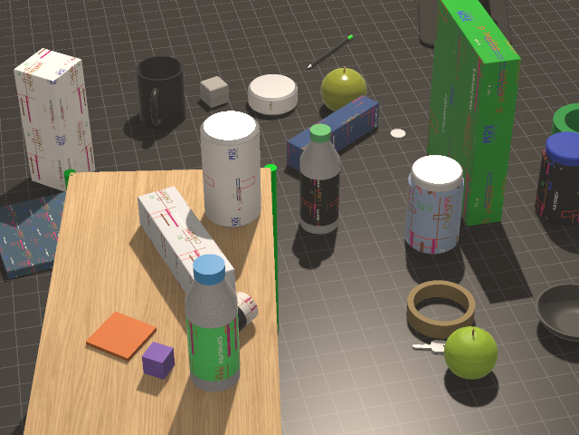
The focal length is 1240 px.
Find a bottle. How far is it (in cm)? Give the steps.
Location: (319, 182)
Edge pixels: (300, 178), (339, 178)
Apparent size = 339 - 300 = 39 px
Actual size: about 5.7 cm
Depth = focal length * actual size / apparent size = 1240 * 5.7 / 39 = 181.2 cm
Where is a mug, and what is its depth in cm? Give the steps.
Location: (161, 91)
Edge pixels: (158, 55), (164, 127)
Apparent size = sqrt((164 - 158)^2 + (127 - 55)^2) = 72 px
Actual size: about 12.3 cm
Depth = focal length * actual size / apparent size = 1240 * 12.3 / 72 = 211.8 cm
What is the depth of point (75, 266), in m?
1.38
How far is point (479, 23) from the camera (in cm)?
178.2
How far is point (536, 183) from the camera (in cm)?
195.4
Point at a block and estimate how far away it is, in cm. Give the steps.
Location: (158, 360)
Edge pixels: (143, 355), (174, 365)
Apparent size = sqrt((174 - 143)^2 + (365 - 355)^2) = 33 px
Actual size: about 3.4 cm
Depth = focal length * actual size / apparent size = 1240 * 3.4 / 33 = 127.8 cm
